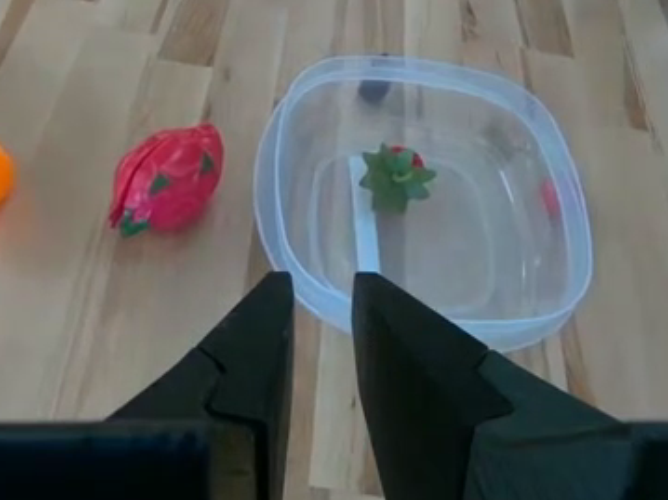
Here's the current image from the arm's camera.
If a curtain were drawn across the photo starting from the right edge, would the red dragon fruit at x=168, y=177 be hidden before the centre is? no
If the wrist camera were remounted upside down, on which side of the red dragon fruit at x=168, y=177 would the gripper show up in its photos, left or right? left
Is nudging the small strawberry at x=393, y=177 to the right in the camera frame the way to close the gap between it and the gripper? no
